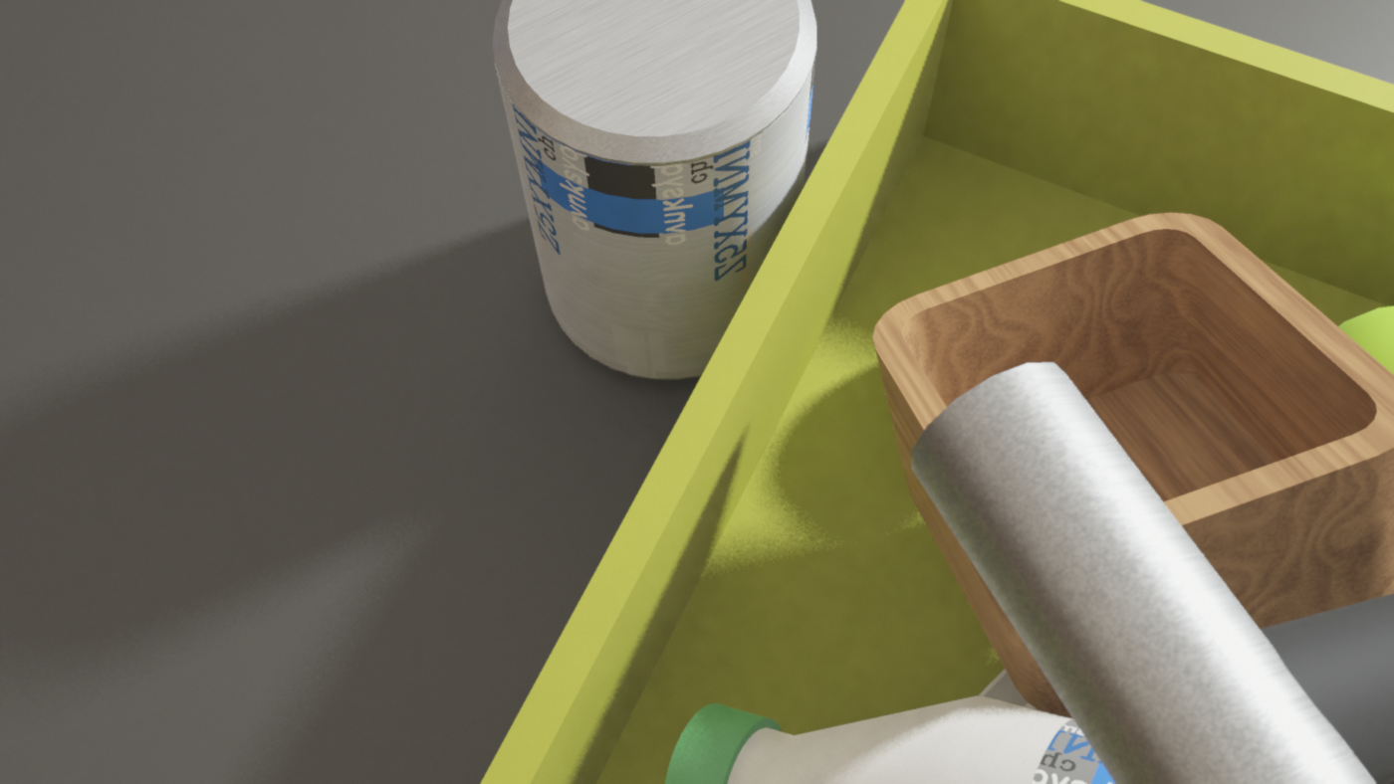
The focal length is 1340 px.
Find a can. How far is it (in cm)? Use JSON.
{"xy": [655, 161], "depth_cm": 28.9}
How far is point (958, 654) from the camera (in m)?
0.344
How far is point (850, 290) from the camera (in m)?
0.394
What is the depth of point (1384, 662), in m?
0.182
